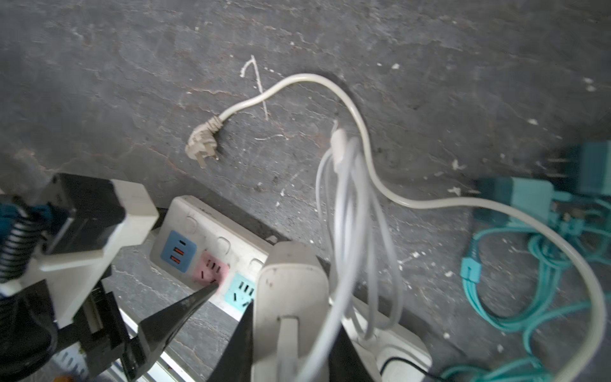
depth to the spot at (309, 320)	0.073 m
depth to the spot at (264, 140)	0.244 m
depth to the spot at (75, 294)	0.141 m
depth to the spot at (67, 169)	0.287 m
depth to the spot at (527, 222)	0.184 m
